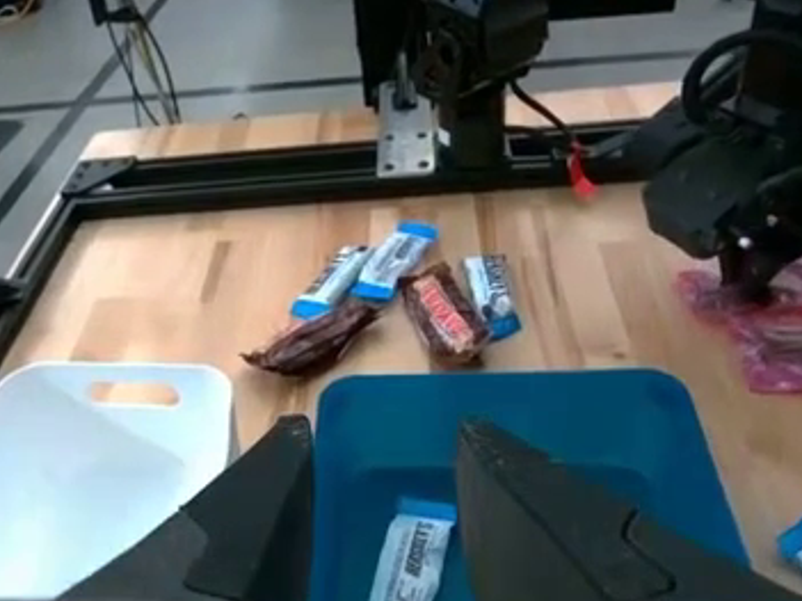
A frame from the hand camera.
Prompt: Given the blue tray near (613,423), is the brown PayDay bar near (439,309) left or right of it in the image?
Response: left

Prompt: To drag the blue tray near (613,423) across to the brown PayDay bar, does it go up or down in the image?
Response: up

